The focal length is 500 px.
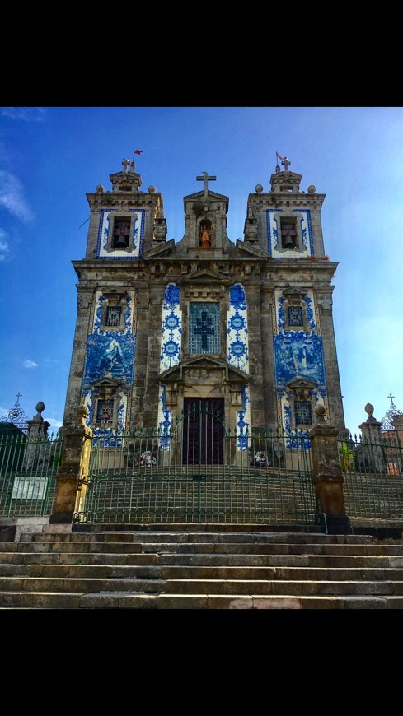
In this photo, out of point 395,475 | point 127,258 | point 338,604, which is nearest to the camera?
point 338,604

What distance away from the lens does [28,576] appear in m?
6.54

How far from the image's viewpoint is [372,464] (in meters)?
17.6

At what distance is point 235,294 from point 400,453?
35.4 feet

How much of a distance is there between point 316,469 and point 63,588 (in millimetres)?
5332

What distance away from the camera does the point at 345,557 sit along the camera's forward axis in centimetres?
702

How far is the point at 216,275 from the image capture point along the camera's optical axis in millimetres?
20312

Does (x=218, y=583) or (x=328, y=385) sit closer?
(x=218, y=583)

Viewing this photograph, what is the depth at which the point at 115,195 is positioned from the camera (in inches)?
896

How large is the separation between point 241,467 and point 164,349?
28.7 feet

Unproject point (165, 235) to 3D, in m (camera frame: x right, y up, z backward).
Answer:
(-1.56, 5.26, -21.67)

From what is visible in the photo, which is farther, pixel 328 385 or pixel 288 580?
pixel 328 385

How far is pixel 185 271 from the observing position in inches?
806

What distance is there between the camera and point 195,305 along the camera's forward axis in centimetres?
2017

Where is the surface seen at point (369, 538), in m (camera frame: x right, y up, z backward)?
(2.70, -2.90, -8.09)

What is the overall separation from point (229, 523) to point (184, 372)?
10.3 metres

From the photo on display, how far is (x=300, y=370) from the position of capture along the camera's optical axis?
19484 mm

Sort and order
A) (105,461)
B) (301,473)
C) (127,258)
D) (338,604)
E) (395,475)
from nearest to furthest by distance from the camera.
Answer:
(338,604) → (301,473) → (395,475) → (105,461) → (127,258)

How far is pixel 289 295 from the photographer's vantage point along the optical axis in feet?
68.0

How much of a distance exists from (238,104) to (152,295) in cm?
1824

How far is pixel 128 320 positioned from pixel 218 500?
11.9m

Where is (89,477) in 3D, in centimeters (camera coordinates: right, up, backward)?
(-223, -239, -1005)

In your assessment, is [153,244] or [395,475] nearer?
[395,475]
